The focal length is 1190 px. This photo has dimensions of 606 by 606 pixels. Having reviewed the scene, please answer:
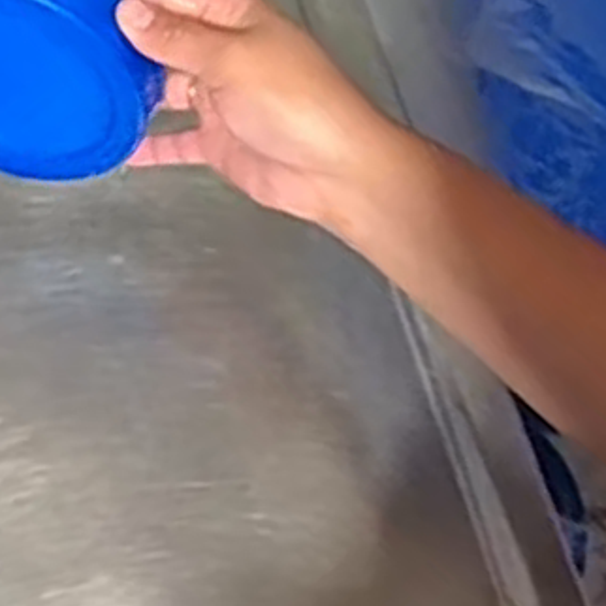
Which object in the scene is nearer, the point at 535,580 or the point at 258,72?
the point at 258,72

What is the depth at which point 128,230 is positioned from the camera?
0.609 metres

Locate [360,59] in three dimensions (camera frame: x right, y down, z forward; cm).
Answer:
(3.2, -13.6, 66.8)

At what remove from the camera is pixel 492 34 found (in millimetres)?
582

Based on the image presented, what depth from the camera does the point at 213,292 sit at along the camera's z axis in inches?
24.06

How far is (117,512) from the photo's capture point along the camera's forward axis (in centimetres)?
55.5

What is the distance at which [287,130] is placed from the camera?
44.6 centimetres

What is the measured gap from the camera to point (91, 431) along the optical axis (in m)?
0.573

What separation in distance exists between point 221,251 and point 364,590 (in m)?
0.184

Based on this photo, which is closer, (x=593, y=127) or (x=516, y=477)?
(x=593, y=127)

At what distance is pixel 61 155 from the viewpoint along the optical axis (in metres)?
0.519

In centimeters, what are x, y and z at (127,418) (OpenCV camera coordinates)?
(-8.6, 5.6, 57.5)

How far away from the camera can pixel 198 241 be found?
609mm

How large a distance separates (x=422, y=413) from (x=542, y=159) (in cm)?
13.4

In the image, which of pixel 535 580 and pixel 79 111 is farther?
pixel 535 580

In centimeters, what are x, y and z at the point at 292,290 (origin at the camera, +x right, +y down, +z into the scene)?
(-0.6, -0.6, 60.8)

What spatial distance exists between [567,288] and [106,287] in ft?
0.828

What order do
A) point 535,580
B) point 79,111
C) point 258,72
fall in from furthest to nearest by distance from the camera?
point 535,580 → point 79,111 → point 258,72

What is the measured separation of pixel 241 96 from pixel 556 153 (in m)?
0.174

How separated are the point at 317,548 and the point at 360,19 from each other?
304 mm

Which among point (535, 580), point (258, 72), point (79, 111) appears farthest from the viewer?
point (535, 580)

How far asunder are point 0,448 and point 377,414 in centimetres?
18.3

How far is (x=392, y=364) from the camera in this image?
1.943 feet
